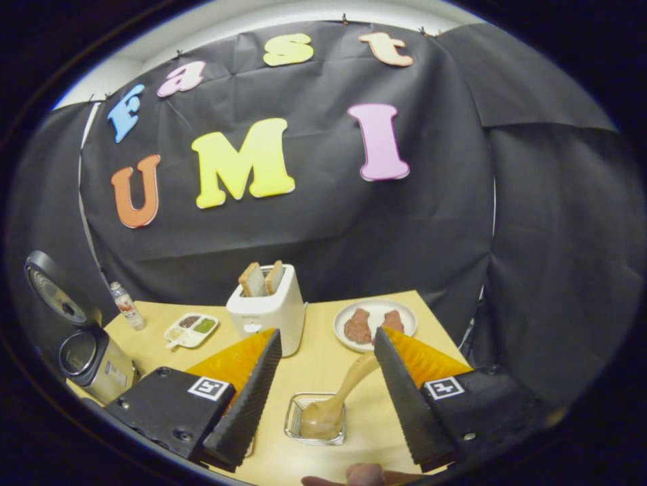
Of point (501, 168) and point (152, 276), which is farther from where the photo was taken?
point (152, 276)

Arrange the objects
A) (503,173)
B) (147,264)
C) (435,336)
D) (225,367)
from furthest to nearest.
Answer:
(147,264)
(503,173)
(435,336)
(225,367)

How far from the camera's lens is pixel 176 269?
723 mm

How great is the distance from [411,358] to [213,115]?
36.56 inches

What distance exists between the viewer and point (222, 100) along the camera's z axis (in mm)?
596

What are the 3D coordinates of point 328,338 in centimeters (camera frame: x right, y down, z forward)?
(1.2, 25.6, 47.1)

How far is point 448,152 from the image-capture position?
0.652 m

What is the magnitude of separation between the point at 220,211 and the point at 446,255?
863 mm

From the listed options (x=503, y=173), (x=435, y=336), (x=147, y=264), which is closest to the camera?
(x=435, y=336)

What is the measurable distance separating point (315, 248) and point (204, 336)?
0.477 meters

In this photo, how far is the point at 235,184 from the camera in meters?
0.687

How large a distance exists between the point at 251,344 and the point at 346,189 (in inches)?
25.37

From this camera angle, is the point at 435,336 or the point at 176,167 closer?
the point at 435,336

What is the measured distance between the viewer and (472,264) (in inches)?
29.43

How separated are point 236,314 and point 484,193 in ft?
3.059

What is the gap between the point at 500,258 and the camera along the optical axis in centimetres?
65.5

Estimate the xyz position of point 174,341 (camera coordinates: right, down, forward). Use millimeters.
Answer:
(-418, 308, 440)

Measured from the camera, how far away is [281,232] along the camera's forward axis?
2.363 ft

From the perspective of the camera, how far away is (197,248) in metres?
0.712

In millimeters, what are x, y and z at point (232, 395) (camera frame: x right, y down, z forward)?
(-38, 71, 63)

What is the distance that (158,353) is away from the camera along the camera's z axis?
397 mm

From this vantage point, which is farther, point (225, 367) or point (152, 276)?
point (152, 276)

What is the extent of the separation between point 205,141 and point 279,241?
0.518 m
